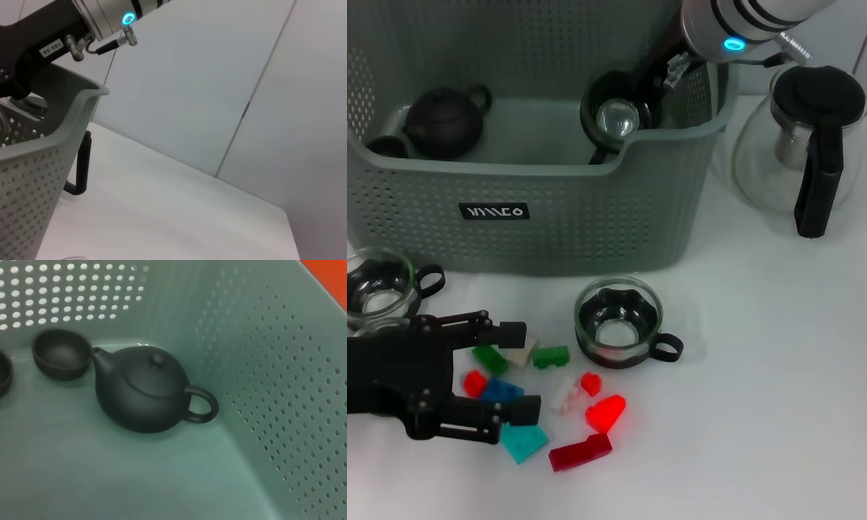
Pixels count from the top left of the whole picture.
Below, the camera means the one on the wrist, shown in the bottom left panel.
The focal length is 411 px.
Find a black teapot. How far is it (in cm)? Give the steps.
Pixel: (147, 398)
Edges: (96, 390), (199, 388)
Size in pixels = √((199 − 96)² + (390 − 388)²) = 103 px
Physical size ≈ 8.9 cm
Distance from the camera = focal length × physical size / size in pixels = 411 × 8.9 / 103 = 35.5 cm
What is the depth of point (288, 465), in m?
0.343
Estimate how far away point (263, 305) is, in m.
0.314
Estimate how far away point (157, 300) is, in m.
0.380
